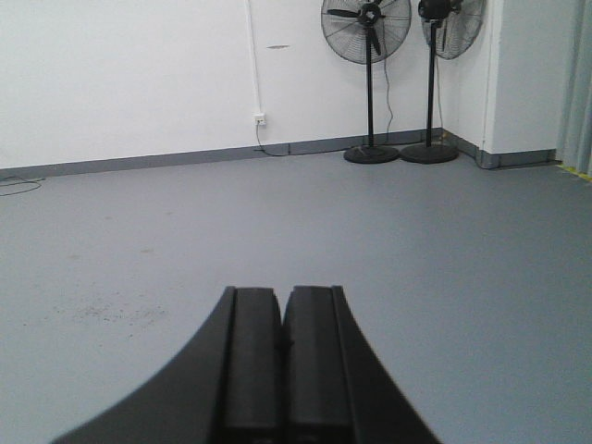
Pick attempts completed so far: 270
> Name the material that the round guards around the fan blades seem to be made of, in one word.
Metal
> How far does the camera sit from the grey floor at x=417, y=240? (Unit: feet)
Approx. 6.8 ft
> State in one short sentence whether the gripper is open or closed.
The gripper looks closed, or very nearly so.
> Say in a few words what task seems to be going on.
No clear task under way
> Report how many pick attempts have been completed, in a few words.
270 pick attempts
